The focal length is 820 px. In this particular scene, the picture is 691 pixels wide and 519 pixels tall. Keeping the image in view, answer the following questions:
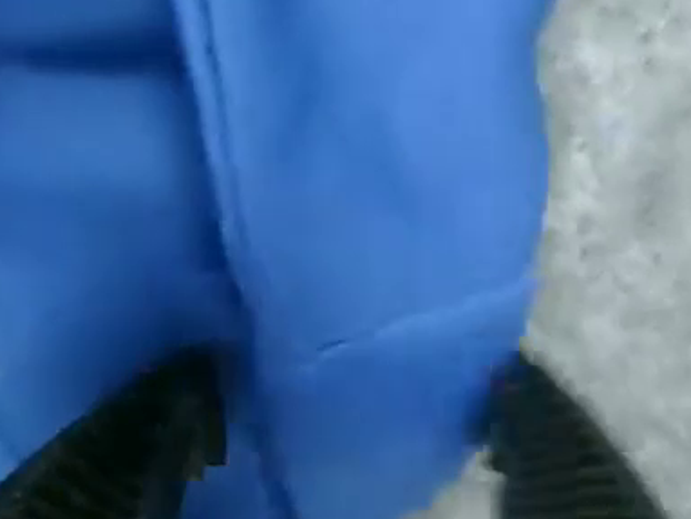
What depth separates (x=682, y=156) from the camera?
12.9 cm

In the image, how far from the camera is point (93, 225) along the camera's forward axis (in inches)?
4.92

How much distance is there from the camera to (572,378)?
147mm

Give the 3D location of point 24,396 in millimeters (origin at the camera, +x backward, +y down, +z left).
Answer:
(-137, 24, 55)

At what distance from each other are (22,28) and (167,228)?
3.5 cm

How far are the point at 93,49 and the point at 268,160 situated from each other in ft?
0.10

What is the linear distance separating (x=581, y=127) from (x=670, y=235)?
24 mm

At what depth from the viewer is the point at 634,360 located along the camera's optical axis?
146mm

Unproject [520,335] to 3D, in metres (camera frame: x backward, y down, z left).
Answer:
(-0.131, 0.012, -0.027)

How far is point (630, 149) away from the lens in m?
0.13

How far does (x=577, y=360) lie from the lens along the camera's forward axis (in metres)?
0.15

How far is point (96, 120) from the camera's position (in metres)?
0.12

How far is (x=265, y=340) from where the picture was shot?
0.421 ft

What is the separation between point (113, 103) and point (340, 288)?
0.143 feet

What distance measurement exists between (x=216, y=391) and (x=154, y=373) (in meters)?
0.01

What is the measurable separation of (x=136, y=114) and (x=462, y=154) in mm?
48

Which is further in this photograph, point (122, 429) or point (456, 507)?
point (456, 507)

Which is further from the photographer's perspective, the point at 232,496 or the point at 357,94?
the point at 232,496

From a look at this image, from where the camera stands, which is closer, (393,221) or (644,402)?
(393,221)

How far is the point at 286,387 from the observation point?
13.2 centimetres

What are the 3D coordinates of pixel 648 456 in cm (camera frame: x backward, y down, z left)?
(-15.6, 3.6, -5.5)
